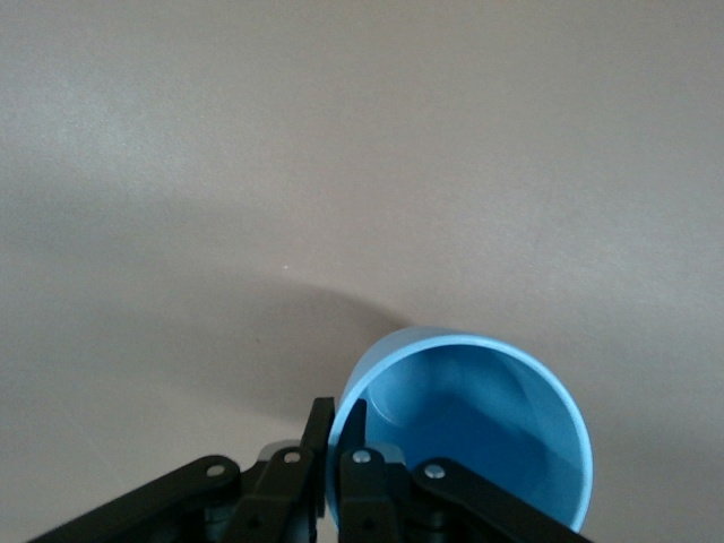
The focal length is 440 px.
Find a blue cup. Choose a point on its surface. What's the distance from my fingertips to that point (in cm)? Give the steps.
Where the fingertips would meet: pixel (338, 442), depth ≈ 16.4 cm
Blue cup: pixel (460, 396), depth ≈ 20.4 cm
Forward = object depth − fingertip depth = 20.4 − 16.4 = 4.0 cm
Right of the fingertips ≈ 5.5 cm
Down from the fingertips ≈ -0.6 cm
Distance = √(forward² + right² + down²) = √(4.0² + 5.5² + (-0.6)²) = 6.8 cm
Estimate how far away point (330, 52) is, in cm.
22.5
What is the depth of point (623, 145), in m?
0.231
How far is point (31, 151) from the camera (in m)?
0.226
